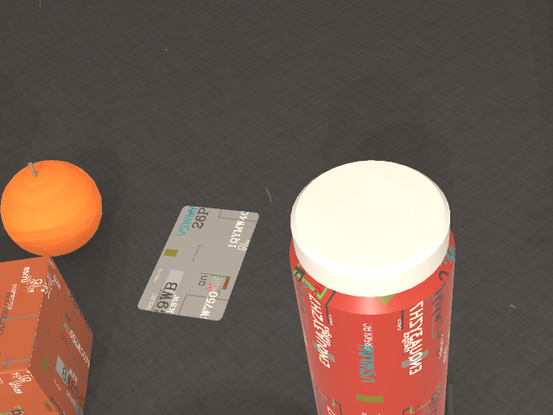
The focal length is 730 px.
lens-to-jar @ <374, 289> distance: 25.1 cm
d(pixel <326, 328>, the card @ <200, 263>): 19.3 cm
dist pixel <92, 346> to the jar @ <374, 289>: 22.9 cm
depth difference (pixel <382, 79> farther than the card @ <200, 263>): 10.7 cm
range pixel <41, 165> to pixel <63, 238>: 4.9 cm
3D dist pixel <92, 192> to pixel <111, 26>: 26.5 cm
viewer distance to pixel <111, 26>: 67.1 cm
